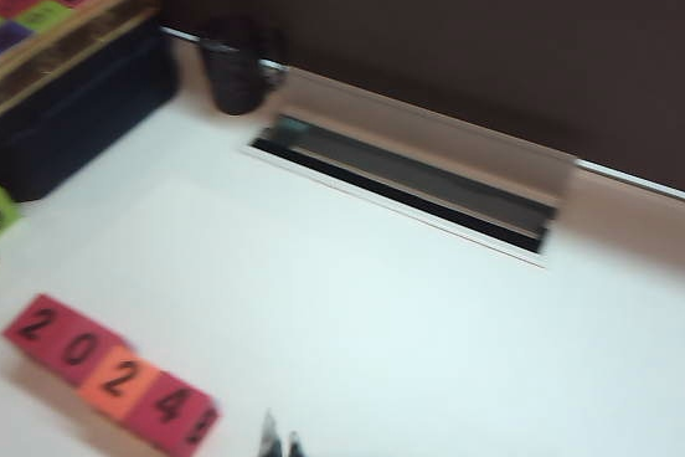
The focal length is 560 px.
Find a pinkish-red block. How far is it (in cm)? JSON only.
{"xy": [173, 415], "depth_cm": 45.9}
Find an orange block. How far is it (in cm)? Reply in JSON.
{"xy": [123, 375], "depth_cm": 48.0}
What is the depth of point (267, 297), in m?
0.579
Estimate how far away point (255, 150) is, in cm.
70.5
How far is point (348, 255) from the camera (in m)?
0.607
